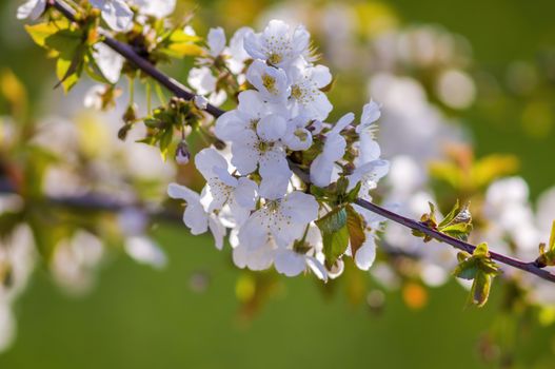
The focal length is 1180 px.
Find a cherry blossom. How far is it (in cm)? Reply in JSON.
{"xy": [277, 43], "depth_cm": 43.0}
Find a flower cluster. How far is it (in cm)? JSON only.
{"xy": [272, 157], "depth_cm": 40.9}
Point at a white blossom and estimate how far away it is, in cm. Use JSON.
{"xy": [279, 221], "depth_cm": 42.4}
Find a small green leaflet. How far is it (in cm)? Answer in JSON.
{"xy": [477, 273], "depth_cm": 42.2}
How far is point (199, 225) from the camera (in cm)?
44.0
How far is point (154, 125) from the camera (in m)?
0.43
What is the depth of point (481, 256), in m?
0.42
